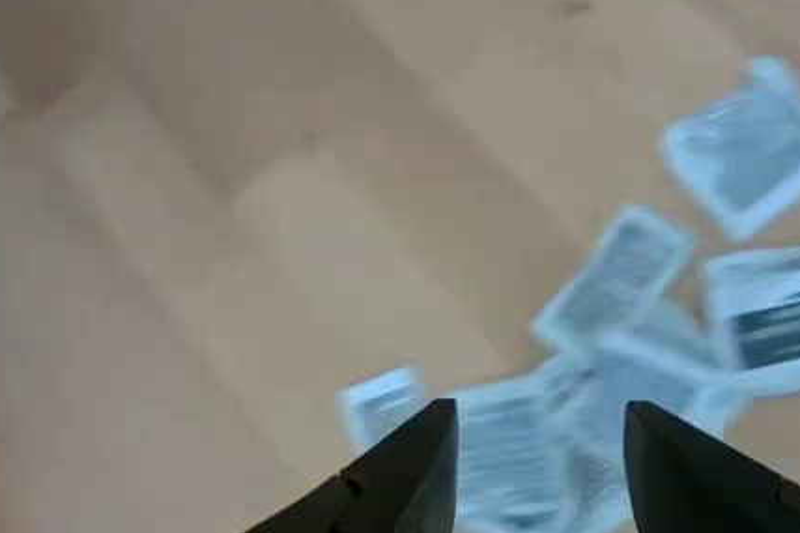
How far should the end effector advance along its axis to be level with the white printed sachet near (789, 316)? A rough figure will do. -> It's 0.09 m.
How far must I translate sideways so my jaws align with the white printed sachet near (789, 316)? A rough figure will do. -> 0.09 m right, approximately.
